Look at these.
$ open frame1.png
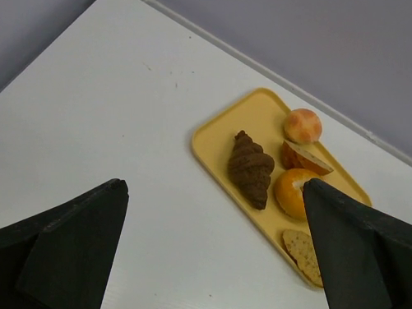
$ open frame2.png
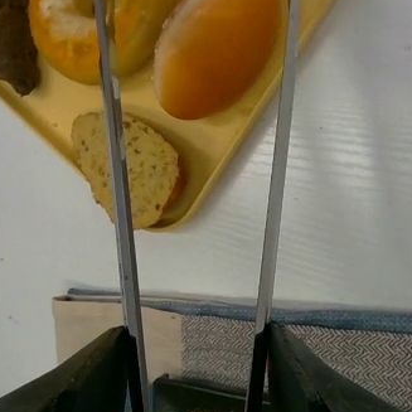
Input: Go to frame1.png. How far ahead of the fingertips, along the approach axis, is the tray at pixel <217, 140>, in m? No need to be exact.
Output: Something like 0.24m.
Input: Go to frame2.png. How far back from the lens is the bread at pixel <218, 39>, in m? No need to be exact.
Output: 0.24m or so.
